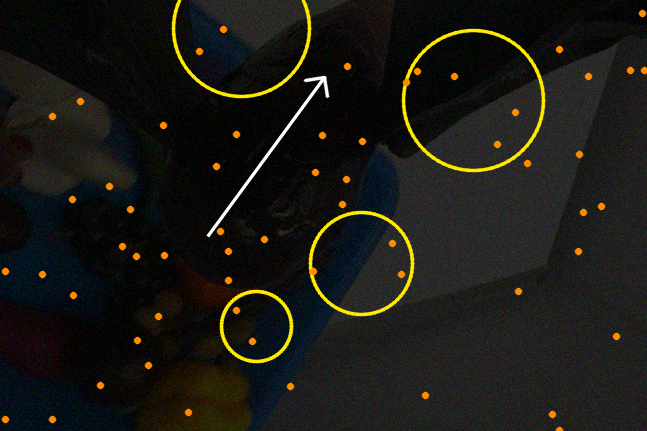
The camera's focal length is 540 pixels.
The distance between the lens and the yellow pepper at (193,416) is 38.0 cm.
